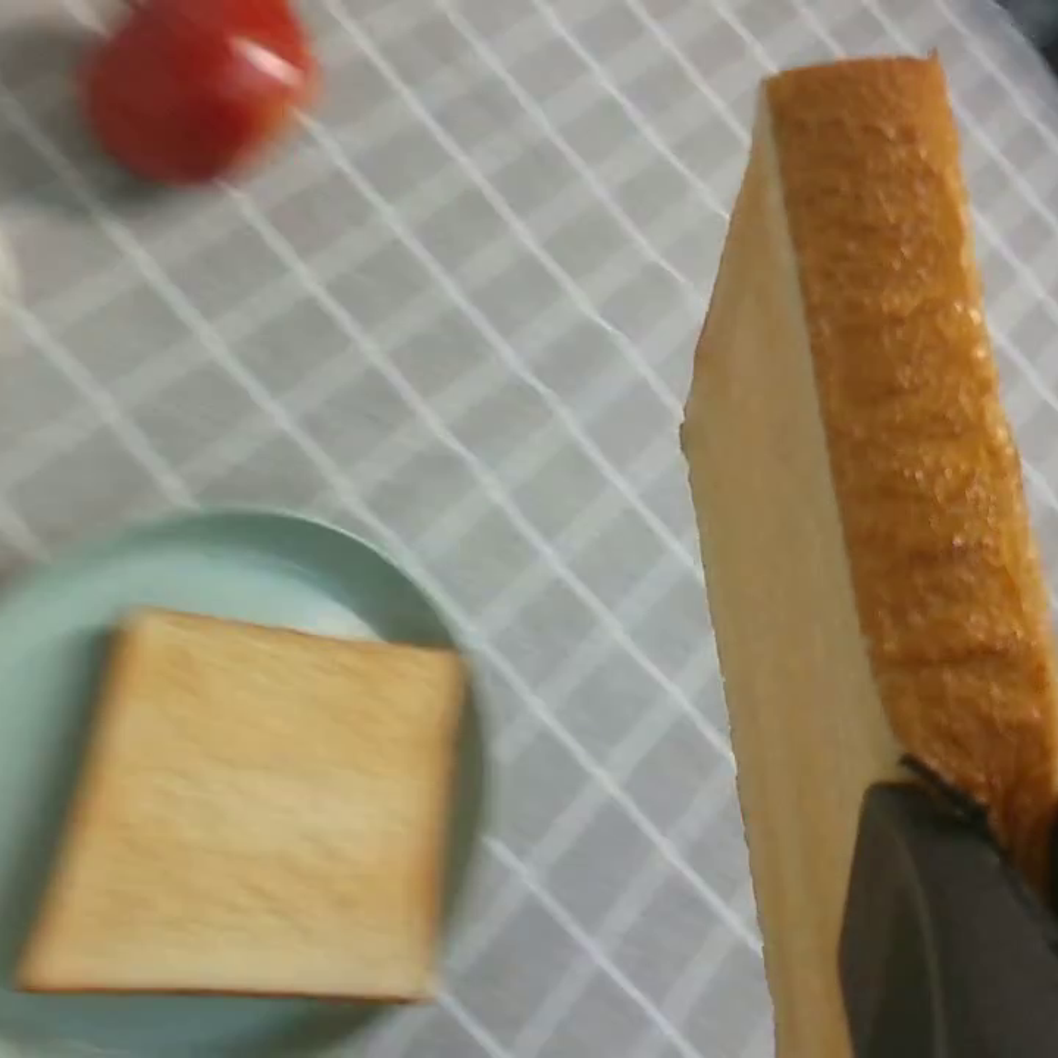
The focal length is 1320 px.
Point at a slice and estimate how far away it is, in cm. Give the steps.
Location: (253, 847)
Edge pixels: (77, 799), (443, 836)
Size in pixels = √((443 - 77)² + (836 - 799)²) = 368 px
Real size ≈ 11.3 cm
Distance from the camera = focal length × real size / size in pixels = 1320 × 11.3 / 368 = 40.5 cm
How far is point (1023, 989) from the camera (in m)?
0.09
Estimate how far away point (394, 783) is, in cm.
42.2
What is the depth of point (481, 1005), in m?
0.45
